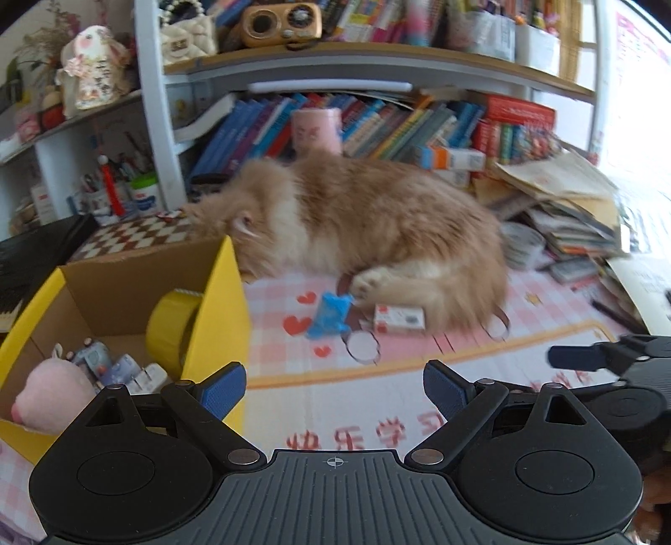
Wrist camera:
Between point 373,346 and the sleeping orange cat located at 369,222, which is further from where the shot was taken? The sleeping orange cat located at 369,222, by depth.
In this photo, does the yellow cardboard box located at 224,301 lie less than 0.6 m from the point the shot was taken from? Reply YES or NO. YES
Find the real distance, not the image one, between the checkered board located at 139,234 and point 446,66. approx 0.699 m
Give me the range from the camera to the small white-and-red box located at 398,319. Close to 0.337 m.
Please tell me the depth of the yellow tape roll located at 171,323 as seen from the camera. That's 0.248 m.
